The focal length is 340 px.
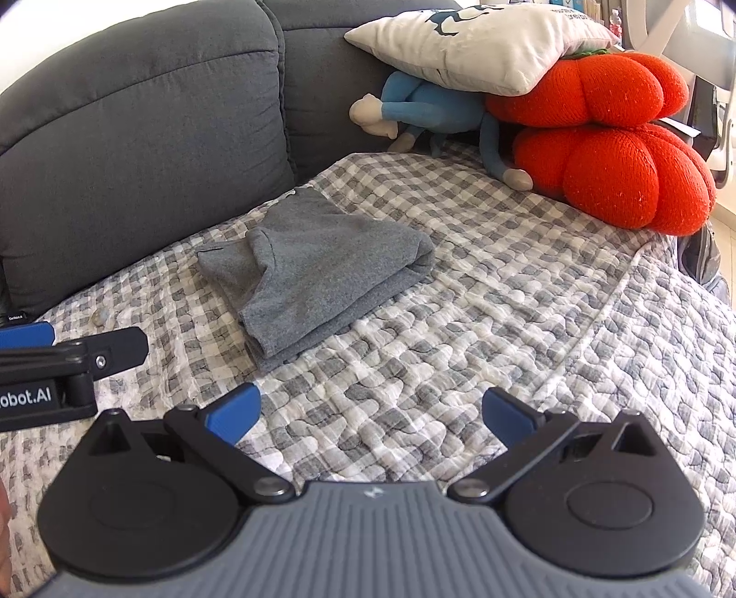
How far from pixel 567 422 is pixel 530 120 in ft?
1.560

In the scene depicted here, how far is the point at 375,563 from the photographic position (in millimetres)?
39

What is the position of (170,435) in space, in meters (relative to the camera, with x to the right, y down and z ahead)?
(-0.053, 0.034, 0.074)

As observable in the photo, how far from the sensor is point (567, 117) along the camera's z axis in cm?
35.7

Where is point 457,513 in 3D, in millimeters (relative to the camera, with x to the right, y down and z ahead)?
(15, 36, 49)

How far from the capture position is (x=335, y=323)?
27.9 centimetres

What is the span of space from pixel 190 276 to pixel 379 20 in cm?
55.3

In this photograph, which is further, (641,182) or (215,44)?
(215,44)

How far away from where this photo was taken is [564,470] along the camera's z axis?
56mm

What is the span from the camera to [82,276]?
37.4cm

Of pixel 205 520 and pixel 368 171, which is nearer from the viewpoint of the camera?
pixel 205 520

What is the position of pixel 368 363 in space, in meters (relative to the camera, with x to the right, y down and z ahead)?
(-0.002, 0.044, 0.257)

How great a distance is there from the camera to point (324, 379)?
0.819 ft

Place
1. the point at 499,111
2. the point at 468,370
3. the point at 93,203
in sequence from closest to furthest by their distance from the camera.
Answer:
the point at 468,370 → the point at 93,203 → the point at 499,111

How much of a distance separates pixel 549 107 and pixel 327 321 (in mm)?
402

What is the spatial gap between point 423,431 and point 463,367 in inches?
2.40

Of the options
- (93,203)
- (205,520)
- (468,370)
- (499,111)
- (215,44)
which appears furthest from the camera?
(499,111)

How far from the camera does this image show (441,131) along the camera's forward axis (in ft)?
1.757

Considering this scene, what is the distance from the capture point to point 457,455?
19.0 cm

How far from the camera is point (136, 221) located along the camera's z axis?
1.275 feet

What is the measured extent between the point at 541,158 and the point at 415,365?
0.364 meters

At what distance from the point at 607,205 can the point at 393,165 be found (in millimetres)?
313

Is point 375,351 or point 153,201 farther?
point 153,201
